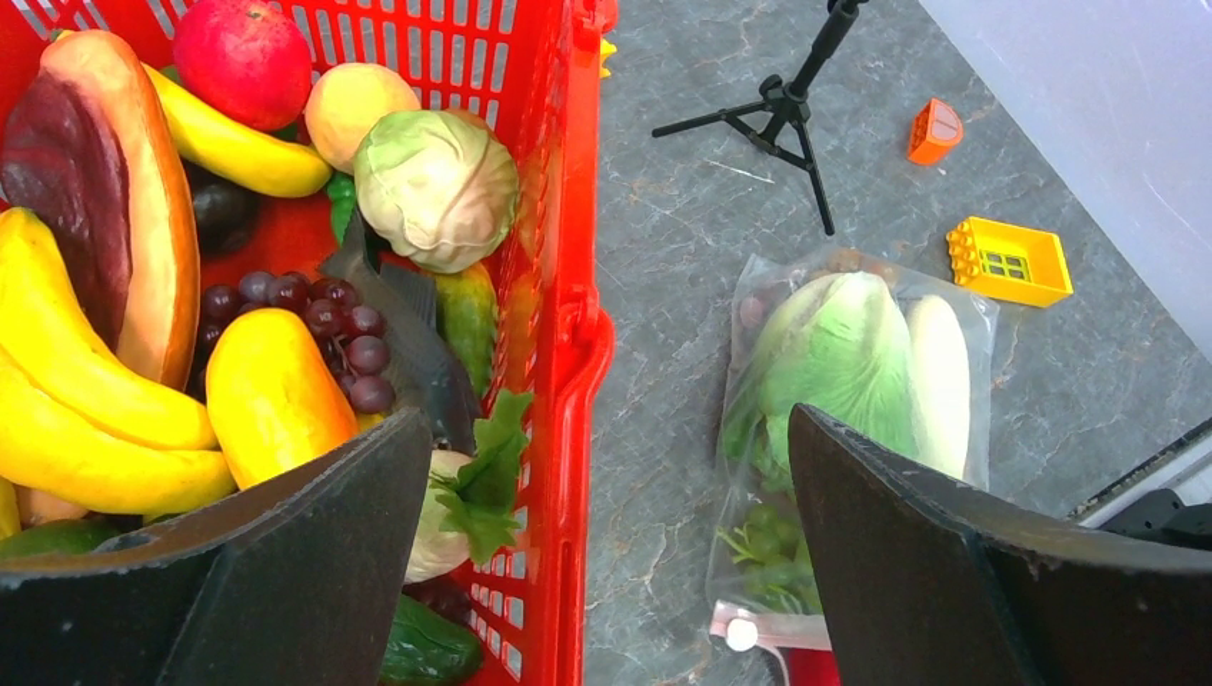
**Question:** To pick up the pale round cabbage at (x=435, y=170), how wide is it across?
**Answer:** 9 centimeters.

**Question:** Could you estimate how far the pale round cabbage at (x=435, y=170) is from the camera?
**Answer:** 34 centimeters.

